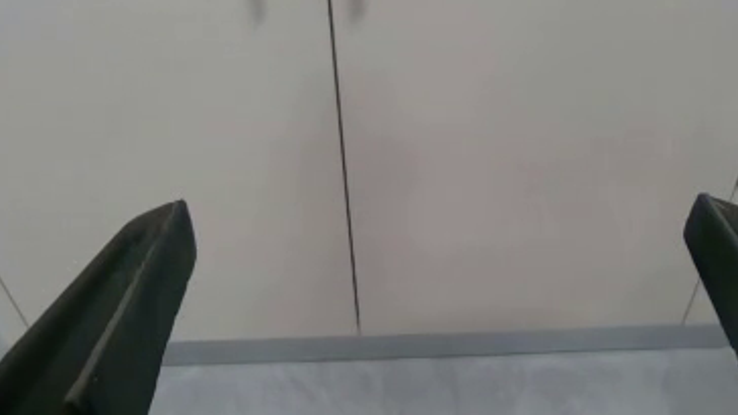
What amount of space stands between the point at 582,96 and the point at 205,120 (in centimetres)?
36.4

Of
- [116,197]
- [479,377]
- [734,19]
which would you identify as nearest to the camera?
[734,19]

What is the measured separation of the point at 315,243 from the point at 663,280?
1.395 ft

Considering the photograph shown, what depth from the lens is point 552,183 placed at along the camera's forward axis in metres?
0.697

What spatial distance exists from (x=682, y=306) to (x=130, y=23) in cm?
70.5

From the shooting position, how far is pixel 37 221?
2.350 feet

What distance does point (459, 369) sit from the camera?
3.044ft

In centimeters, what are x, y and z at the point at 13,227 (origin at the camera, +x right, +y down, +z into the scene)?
(-38.6, 2.3, 72.1)

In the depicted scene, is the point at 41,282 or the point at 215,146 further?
the point at 41,282

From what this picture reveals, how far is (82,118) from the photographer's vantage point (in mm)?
642

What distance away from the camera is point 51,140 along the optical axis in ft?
2.151

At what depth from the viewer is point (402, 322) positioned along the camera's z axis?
0.826 meters

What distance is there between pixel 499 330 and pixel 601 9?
1.390 ft

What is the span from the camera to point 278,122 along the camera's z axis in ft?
2.130

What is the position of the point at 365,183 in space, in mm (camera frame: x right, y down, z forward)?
(-5, -25, 695)

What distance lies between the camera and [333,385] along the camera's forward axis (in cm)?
91.5

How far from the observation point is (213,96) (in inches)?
24.79

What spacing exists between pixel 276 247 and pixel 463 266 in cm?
21.6

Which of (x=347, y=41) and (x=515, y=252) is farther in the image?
(x=515, y=252)

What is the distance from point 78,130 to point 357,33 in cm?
28.8

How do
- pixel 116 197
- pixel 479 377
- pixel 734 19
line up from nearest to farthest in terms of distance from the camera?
pixel 734 19 → pixel 116 197 → pixel 479 377

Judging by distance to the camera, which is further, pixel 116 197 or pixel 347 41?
pixel 116 197

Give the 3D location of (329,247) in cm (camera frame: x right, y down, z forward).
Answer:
(-4.7, 4.6, 74.7)
